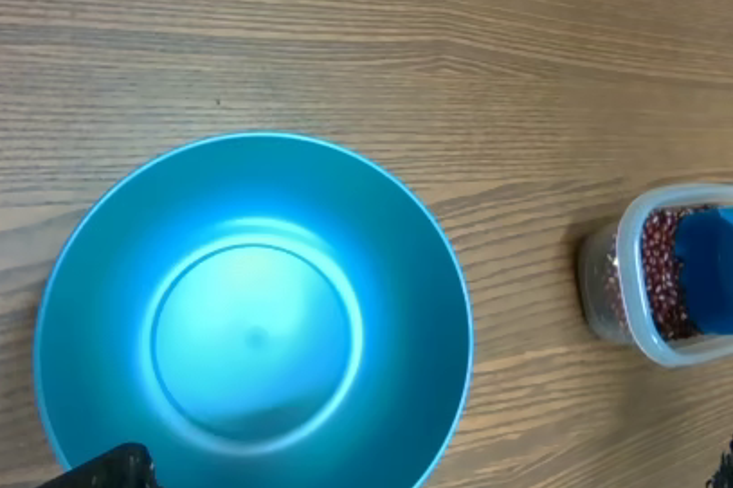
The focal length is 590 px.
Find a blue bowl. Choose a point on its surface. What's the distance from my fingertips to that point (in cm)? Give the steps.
Where the fingertips would meet: pixel (441, 478), depth ≈ 9.5 cm
Blue bowl: pixel (254, 344), depth ≈ 29.2 cm
Forward = object depth - fingertip depth = 29.2 - 9.5 = 19.7 cm
Right of the fingertips ≈ -9.5 cm
Down from the fingertips ≈ 0.3 cm
Total distance = sqrt(forward^2 + right^2 + down^2) = sqrt(19.7^2 + (-9.5)^2 + 0.3^2) = 21.9 cm
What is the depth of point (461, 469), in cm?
37.5
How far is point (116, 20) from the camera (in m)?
0.303
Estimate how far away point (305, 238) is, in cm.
30.4
